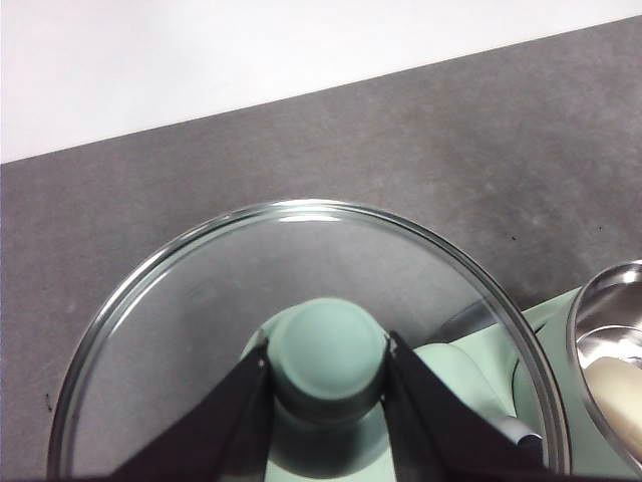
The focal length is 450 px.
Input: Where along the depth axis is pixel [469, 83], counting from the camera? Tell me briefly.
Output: The depth is 62.4 cm.
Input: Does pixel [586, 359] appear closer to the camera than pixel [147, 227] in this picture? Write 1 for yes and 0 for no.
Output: 1
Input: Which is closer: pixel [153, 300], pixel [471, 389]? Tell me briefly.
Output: Pixel [153, 300], by the look of it.
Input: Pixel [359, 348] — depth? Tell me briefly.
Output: Pixel [359, 348] sits about 10.7 cm away.
